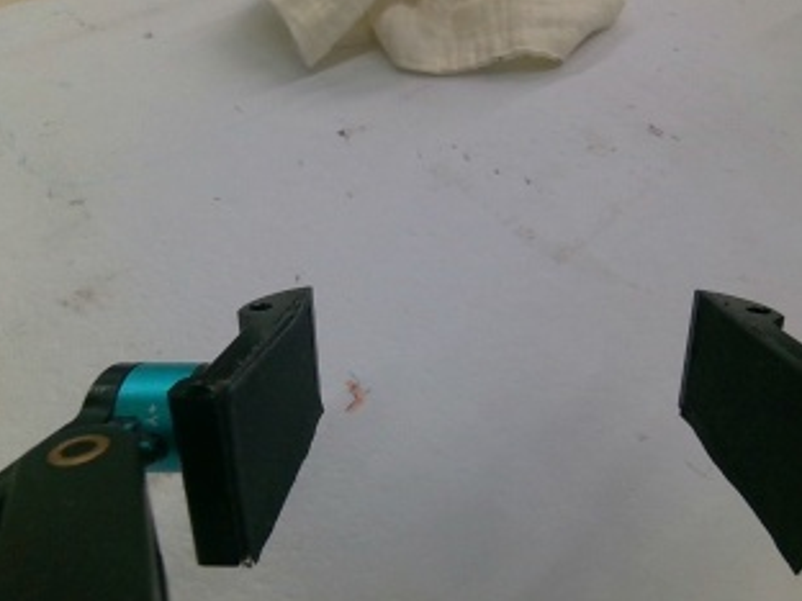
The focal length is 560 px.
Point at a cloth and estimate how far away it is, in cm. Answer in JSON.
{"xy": [448, 32], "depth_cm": 29.4}
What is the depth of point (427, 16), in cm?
29.6
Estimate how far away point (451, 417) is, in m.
0.169
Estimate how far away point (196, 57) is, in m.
0.300
